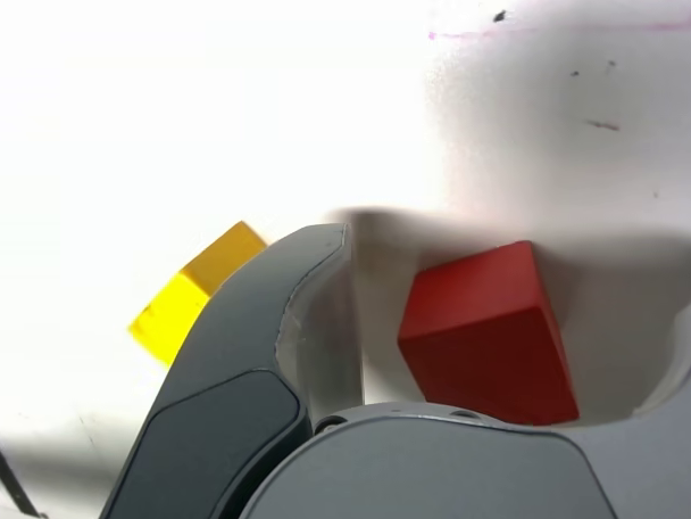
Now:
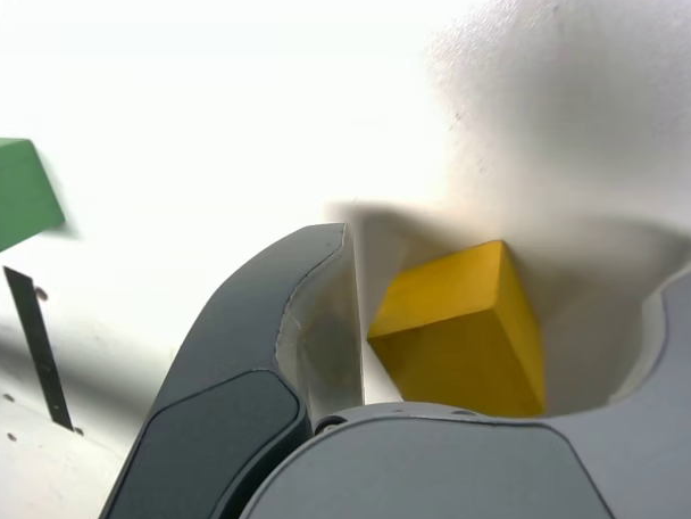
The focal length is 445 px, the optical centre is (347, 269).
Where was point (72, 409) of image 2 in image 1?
[32, 494]
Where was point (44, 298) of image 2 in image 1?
out of view
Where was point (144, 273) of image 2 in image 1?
[25, 339]
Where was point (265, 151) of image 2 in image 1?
[55, 203]
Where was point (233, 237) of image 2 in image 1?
[68, 284]
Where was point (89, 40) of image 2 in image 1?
out of view
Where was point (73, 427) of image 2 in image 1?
[37, 512]
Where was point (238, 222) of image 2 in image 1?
[65, 270]
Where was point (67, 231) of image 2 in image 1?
out of view
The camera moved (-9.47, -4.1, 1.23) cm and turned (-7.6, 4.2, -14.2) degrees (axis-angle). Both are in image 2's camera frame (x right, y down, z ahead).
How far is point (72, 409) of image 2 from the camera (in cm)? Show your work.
Match in image 1: (32, 494)
Lens distortion: small
Corrected for the turn = (32, 494) rotated by (7.6, -4.2, 14.2) degrees = (-43, 349)
Disparity in x = -43 - 72 = -115 px
Pixels from centre = -43 - 347 = -390 px
Depth = (focal length * move right - pixels from centre * move ahead) / disparity = (445 * (-9.47) - (-390) * 1.23) / (-115) = (-4214.15 - (-479.7)) / (-115) = -3734.45 / (-115) = 32.5 cm
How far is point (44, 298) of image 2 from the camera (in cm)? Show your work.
Match in image 1: out of view, so can't triangulate
Depth by eye ~ 25.3 cm
